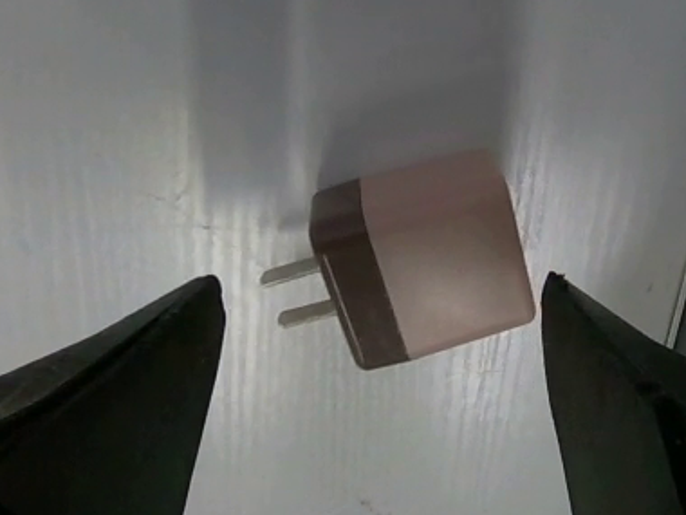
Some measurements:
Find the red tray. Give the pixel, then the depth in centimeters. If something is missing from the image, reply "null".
null
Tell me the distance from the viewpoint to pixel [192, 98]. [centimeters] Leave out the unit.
16.7
